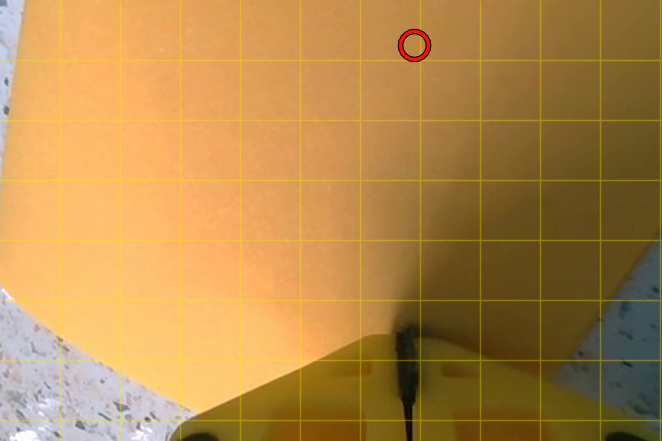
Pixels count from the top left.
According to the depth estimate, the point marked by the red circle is 0.08 m from the camera.
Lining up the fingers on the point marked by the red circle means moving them 0.00 m to the right and 0.05 m up.
